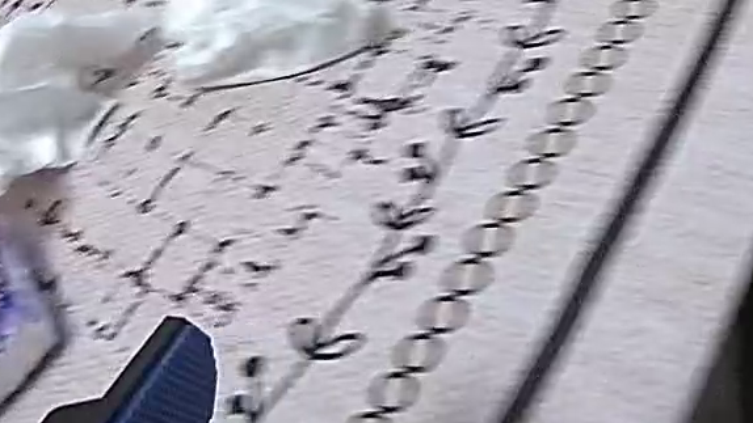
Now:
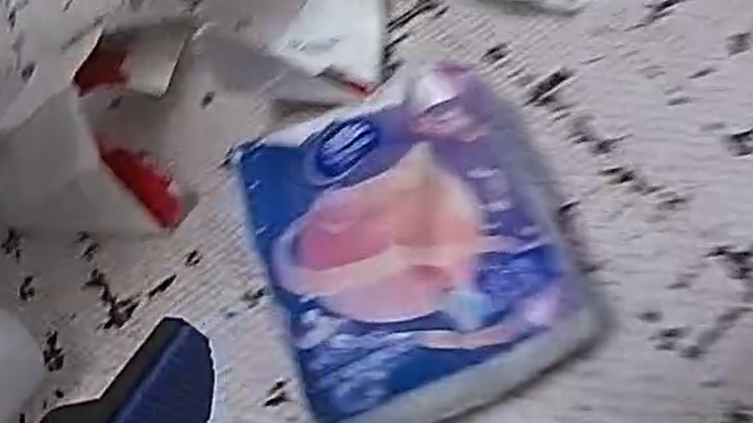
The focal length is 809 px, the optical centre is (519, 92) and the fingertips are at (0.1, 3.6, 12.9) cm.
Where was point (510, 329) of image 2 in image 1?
out of view
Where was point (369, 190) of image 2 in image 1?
out of view
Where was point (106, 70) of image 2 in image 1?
out of view
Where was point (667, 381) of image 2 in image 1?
[99, 355]
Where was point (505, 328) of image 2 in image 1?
out of view
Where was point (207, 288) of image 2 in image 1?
out of view
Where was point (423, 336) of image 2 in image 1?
out of view
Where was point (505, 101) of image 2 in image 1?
[20, 227]
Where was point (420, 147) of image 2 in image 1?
out of view
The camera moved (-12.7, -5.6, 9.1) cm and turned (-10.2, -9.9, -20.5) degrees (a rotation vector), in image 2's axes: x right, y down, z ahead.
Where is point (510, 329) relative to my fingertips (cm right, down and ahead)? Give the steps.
Same point in image 1: out of view, so can't triangulate
Depth ≈ 13.4 cm
Right of the camera ≈ -0.1 cm
Down from the camera ≈ 4.1 cm
From the fingertips = (right, down, depth) − fingertips = (-0.1, 4.1, 13.4) − (0.1, 3.6, 12.9) = (-0.2, 0.5, 0.5) cm
Between the fingers? yes
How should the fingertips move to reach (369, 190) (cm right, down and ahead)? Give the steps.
Same point in image 1: out of view, so can't triangulate
Depth ≈ 15.1 cm
Right of the camera = (x − centre x) × depth ÷ focal length = (369 − 519) × 15.1 ÷ 809 = -2.8 cm
Down from the camera = (y − centre y) × depth ÷ focal length = (190 − 92) × 15.1 ÷ 809 = 1.8 cm
From the fingertips = (right, down, depth) − fingertips = (-2.8, 1.8, 15.1) − (0.1, 3.6, 12.9) = (-2.9, -1.8, 2.2) cm
Between the fingers? no
